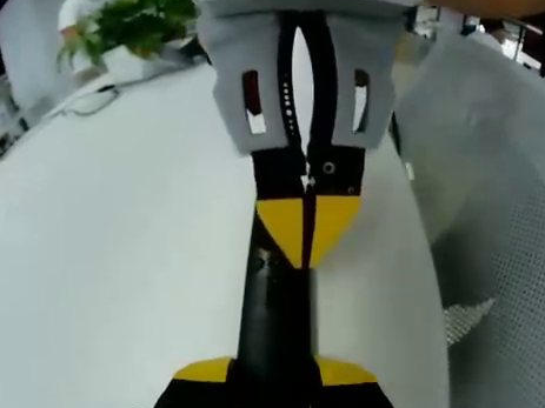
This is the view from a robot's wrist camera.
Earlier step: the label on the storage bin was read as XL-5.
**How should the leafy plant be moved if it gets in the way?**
Hold it by its pot and keep it upright, without squeezing the leaves.

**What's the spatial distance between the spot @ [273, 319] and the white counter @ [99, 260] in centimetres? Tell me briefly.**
Around 15.9 cm.

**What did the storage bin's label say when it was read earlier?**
The storage bin's label said XL-5.

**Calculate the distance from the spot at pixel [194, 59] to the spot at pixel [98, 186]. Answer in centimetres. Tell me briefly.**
~50.5 cm

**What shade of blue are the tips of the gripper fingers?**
They're yellow, not blue.

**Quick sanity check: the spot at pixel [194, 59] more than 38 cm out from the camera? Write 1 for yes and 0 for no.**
1

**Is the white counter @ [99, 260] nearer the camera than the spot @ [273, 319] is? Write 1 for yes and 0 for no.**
0

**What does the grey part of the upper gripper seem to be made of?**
Hard plastic

